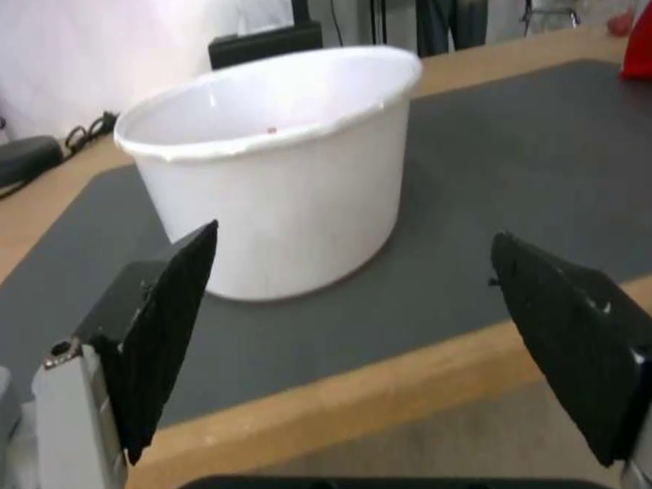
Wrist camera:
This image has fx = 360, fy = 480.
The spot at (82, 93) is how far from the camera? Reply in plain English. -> In this image, the depth of the spot at (82, 93) is roughly 27.7 inches.
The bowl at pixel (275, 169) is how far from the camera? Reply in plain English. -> In this image, the depth of the bowl at pixel (275, 169) is roughly 7.4 inches.
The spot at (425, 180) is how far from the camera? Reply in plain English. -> In this image, the depth of the spot at (425, 180) is roughly 13.3 inches.
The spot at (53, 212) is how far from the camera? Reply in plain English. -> In this image, the depth of the spot at (53, 212) is roughly 16.4 inches.
